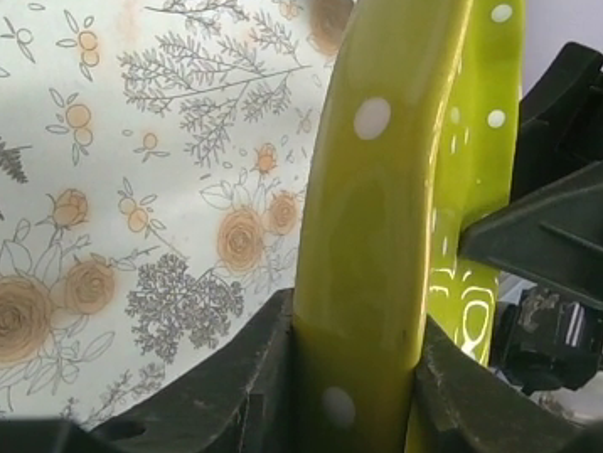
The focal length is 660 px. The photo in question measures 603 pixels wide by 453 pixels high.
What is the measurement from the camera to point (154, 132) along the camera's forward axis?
35.6 cm

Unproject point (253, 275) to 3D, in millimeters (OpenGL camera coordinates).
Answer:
(-29, -31, -421)

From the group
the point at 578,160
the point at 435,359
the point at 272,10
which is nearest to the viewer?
the point at 435,359

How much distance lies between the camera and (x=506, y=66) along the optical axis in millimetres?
228

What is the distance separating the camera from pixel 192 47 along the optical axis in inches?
14.74

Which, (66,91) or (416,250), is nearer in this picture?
(416,250)

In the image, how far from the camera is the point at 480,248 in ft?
0.811

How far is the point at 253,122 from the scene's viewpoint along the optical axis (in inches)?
16.30

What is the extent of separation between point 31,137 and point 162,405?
252mm

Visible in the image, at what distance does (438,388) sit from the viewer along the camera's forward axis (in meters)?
0.089

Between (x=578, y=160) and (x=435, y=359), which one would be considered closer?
(x=435, y=359)

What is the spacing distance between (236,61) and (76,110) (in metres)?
0.114

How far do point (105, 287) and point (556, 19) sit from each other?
64.7 cm

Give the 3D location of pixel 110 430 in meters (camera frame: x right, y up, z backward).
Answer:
(-0.021, -0.022, -0.075)

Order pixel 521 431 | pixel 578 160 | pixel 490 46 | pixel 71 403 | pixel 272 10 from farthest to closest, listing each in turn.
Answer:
pixel 272 10, pixel 71 403, pixel 578 160, pixel 490 46, pixel 521 431

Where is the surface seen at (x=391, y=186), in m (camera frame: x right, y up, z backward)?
(0.015, 0.006, -0.105)

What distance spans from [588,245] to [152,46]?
238 millimetres

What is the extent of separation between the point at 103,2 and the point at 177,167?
0.091 m

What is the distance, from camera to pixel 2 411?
300mm

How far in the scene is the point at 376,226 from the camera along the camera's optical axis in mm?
107

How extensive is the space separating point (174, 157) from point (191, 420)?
11.88 inches

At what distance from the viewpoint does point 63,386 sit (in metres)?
0.322

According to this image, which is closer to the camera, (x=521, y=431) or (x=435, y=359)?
(x=521, y=431)
